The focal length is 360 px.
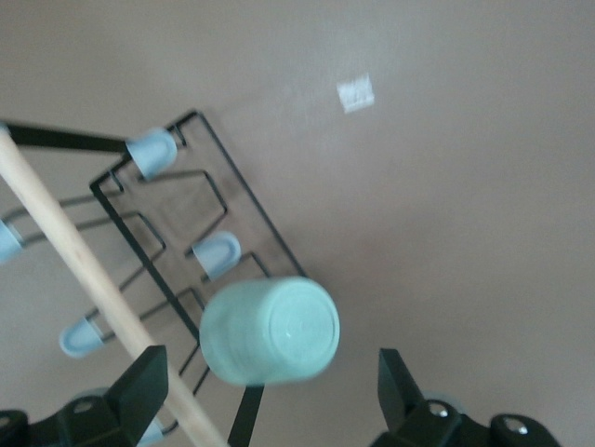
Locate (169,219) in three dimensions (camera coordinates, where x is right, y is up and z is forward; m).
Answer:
(-0.130, 0.006, 0.358)

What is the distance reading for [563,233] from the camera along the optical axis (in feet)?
1.11

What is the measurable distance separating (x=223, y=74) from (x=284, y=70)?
0.06 meters

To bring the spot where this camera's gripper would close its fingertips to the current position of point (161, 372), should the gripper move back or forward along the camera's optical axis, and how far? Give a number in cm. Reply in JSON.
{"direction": "back", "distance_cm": 2.0}

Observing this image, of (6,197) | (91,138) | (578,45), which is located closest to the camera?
(91,138)

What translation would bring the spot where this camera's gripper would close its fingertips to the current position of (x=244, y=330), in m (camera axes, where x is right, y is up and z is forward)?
(-0.022, -0.004, 0.053)

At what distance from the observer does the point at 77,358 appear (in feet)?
1.28

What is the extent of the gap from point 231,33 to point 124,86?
0.372 feet

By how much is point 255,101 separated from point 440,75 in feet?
0.56

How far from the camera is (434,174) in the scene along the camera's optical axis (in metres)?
0.34

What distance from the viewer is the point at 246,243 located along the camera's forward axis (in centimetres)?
35.5

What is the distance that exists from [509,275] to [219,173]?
0.30m

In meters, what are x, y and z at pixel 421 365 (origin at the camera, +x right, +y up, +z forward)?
(0.125, -0.144, 0.368)

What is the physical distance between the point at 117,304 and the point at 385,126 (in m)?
0.26

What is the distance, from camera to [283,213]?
351 mm

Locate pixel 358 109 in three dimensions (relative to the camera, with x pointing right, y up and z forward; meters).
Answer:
(0.054, 0.106, 0.330)

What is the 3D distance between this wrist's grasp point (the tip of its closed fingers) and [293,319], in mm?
51

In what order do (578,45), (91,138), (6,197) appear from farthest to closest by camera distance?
(6,197) > (578,45) > (91,138)

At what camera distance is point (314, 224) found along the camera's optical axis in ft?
1.15

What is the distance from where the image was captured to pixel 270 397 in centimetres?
38.5

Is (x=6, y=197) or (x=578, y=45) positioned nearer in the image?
(x=578, y=45)

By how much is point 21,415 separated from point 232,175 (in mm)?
265

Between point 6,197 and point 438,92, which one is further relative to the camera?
point 6,197

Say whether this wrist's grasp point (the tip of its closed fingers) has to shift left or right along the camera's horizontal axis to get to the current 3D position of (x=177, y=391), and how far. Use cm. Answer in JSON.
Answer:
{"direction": "left", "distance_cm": 5.3}

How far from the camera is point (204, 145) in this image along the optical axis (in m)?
0.34

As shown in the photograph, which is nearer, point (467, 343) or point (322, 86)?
point (322, 86)

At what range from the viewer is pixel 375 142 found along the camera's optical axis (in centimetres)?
33.4
